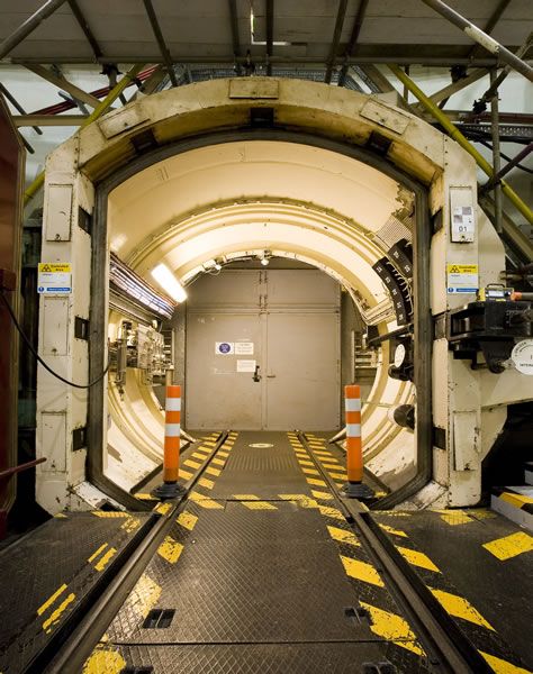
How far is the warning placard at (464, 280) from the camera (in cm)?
341.4
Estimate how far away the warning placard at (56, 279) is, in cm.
335.7
